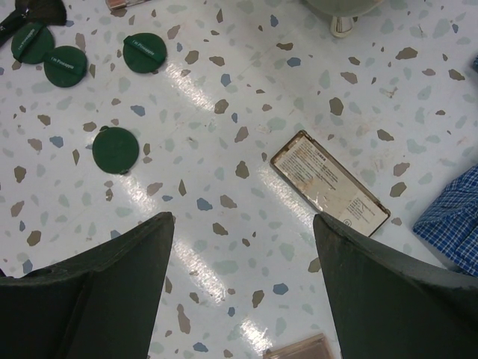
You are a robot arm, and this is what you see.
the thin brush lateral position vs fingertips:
24.0 cm to the left
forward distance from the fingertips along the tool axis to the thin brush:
30.6 cm
